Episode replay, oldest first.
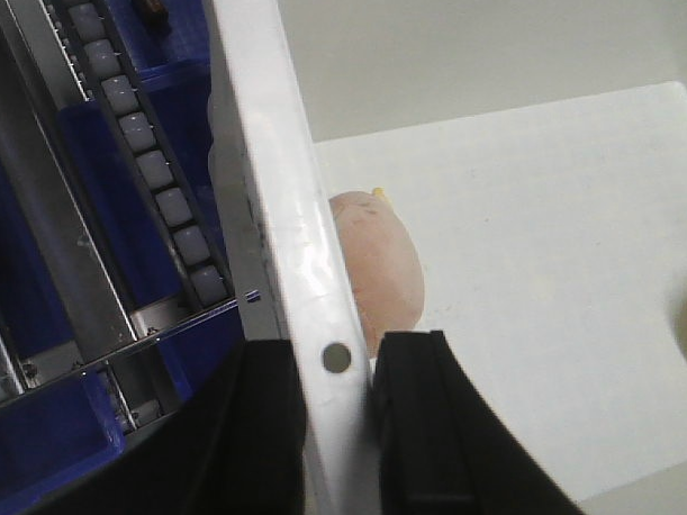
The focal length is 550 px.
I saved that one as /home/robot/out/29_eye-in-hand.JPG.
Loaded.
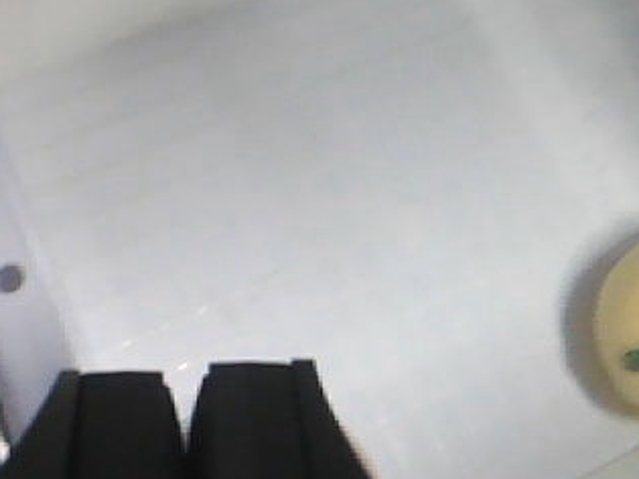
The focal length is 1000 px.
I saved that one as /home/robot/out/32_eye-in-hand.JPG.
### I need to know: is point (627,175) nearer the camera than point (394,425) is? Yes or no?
no

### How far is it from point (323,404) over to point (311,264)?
Around 33.7 centimeters.

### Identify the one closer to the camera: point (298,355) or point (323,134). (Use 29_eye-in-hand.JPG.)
Point (298,355) is closer to the camera.

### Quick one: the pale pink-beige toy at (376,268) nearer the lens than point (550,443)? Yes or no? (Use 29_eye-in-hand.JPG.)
yes

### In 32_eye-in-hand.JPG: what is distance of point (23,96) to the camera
Close to 42.8 centimeters.

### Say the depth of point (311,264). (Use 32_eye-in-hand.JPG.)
It's roughly 44.4 centimeters from the lens.

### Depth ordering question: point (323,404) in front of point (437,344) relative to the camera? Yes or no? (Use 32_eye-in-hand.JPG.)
yes

